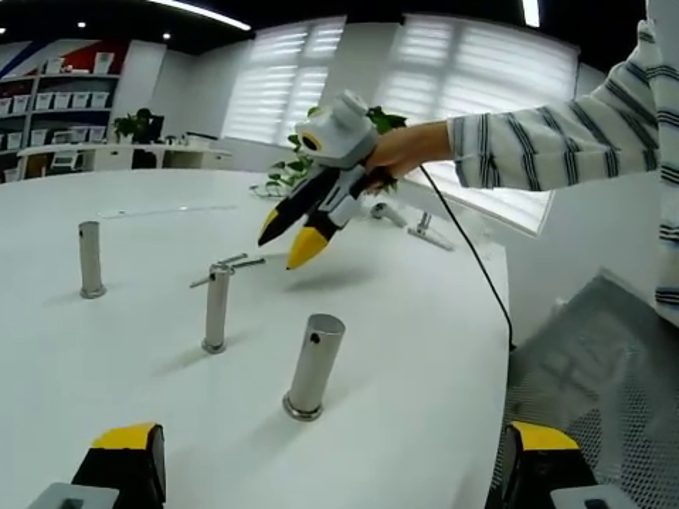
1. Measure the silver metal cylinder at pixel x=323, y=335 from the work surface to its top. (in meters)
I'd say 0.065 m.
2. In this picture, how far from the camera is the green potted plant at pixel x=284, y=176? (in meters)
0.851 m.
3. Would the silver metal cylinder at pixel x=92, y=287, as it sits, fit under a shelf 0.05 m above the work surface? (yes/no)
No.
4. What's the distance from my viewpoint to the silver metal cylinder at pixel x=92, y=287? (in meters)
It's 0.203 m away.
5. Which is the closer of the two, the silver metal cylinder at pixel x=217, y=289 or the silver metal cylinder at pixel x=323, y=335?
The silver metal cylinder at pixel x=323, y=335 sits closer.
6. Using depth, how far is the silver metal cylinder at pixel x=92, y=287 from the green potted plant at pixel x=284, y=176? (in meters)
About 0.744 m, straight-line.
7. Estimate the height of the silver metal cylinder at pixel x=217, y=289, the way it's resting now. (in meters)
It stands 0.063 m high.
